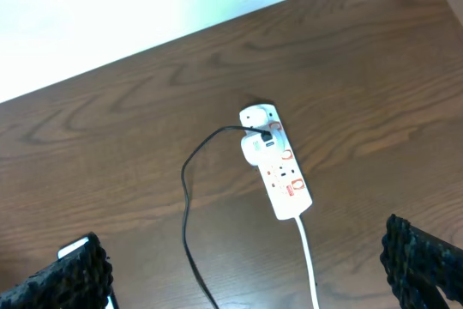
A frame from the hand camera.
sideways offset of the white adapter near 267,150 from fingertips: 5.0 cm right.
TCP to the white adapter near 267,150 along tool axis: 34.2 cm.
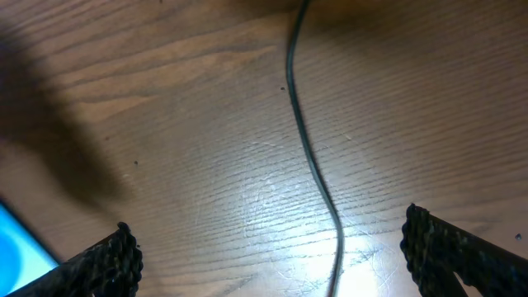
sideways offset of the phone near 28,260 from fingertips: 23.5 cm left.
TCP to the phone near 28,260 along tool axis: 12.2 cm.
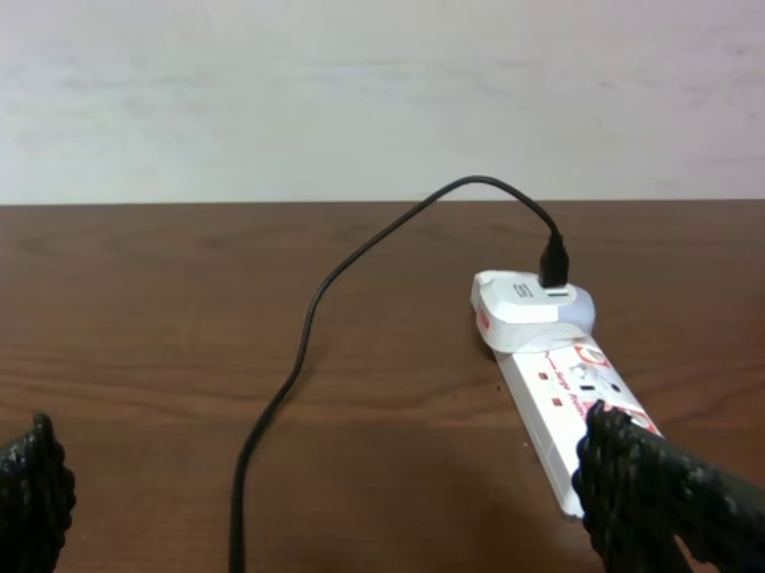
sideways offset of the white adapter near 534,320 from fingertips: 13.7 cm right.
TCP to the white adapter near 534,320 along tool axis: 21.2 cm.
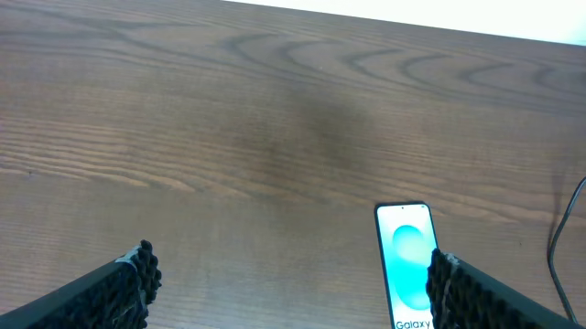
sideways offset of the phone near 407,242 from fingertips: 14.6 cm right.
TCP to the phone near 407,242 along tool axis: 23.0 cm.
